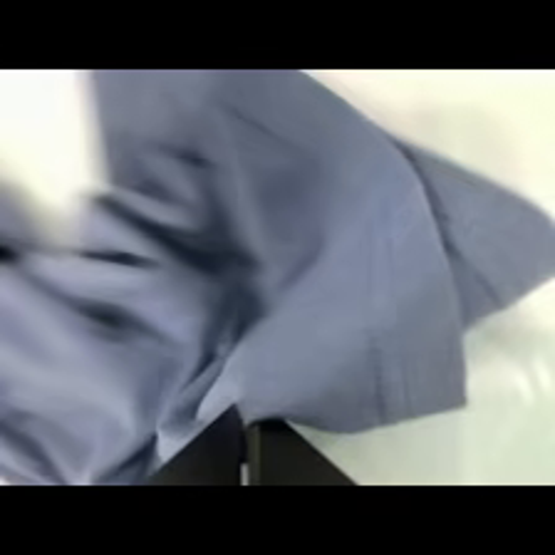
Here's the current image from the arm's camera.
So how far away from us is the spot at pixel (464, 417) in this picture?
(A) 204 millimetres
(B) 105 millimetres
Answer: (A) 204 millimetres
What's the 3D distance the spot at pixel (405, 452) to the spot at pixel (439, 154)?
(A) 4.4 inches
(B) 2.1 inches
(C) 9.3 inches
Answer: (A) 4.4 inches
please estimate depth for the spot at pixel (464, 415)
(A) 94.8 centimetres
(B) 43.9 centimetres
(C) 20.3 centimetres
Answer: (C) 20.3 centimetres
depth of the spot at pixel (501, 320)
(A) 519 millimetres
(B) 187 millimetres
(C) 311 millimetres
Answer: (B) 187 millimetres
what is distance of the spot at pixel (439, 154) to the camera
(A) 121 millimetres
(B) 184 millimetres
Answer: (B) 184 millimetres
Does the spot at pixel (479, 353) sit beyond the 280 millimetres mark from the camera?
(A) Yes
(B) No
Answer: (B) No
